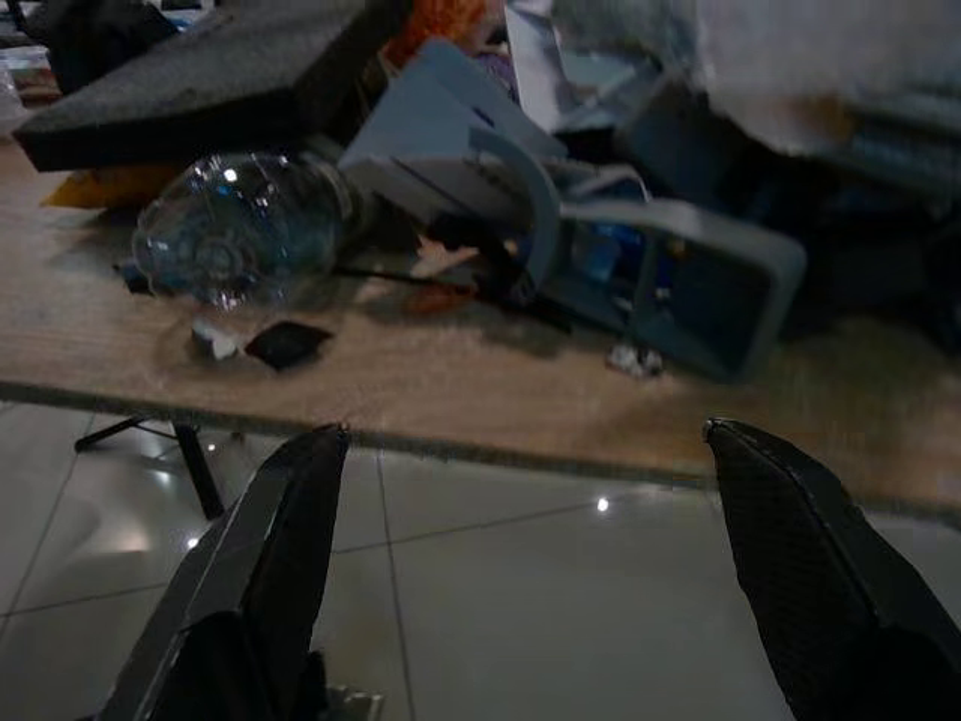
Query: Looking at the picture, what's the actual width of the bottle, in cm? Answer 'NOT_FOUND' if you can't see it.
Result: My estimate is 5.4 cm.
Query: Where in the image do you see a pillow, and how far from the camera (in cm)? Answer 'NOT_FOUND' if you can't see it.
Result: NOT_FOUND
